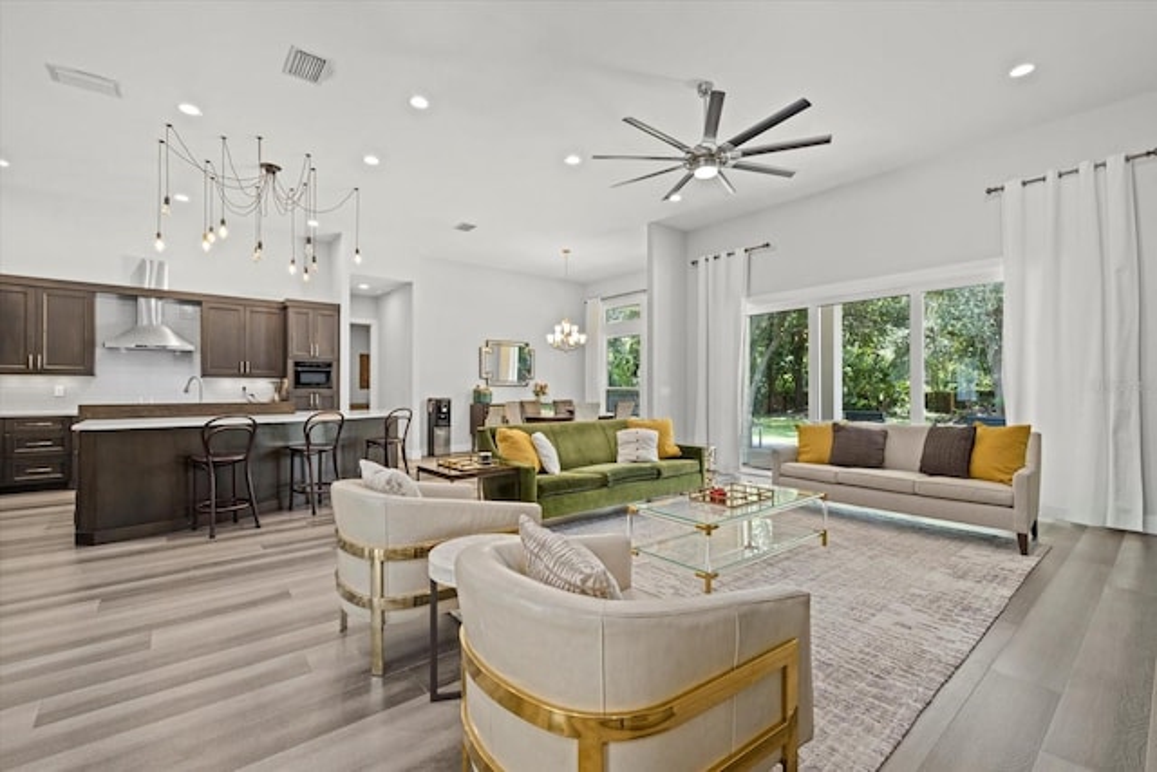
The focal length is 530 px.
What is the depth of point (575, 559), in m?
1.40
